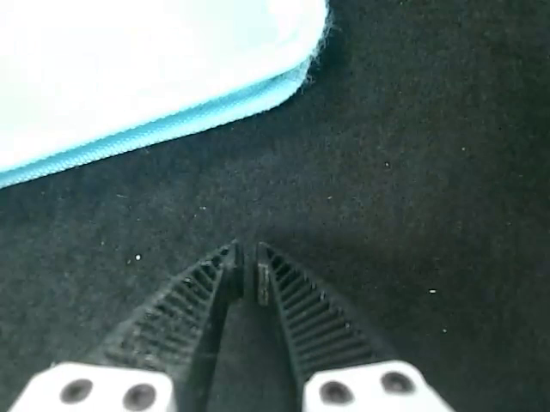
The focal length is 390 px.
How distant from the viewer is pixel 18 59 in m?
0.148

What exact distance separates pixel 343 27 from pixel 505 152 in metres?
0.077

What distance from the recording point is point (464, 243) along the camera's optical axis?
0.142m

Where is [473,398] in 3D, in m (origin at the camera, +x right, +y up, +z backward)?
(0.068, -0.068, -0.137)

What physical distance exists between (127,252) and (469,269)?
0.416 ft

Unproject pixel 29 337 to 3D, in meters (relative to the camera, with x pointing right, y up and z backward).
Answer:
(-0.095, -0.049, -0.145)

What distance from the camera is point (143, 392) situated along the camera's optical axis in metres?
0.080

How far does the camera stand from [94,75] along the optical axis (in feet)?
0.487

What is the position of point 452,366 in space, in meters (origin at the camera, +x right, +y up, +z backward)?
(0.060, -0.057, -0.138)

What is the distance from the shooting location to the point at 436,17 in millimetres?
149

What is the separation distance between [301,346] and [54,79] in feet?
0.441

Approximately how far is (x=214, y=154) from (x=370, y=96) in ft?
0.208

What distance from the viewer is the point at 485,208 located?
14.3cm

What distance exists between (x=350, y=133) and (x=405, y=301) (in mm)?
65

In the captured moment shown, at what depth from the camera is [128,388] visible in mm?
79

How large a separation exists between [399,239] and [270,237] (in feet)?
0.156

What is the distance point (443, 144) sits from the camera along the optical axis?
14.5cm

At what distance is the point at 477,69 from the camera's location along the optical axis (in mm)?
147
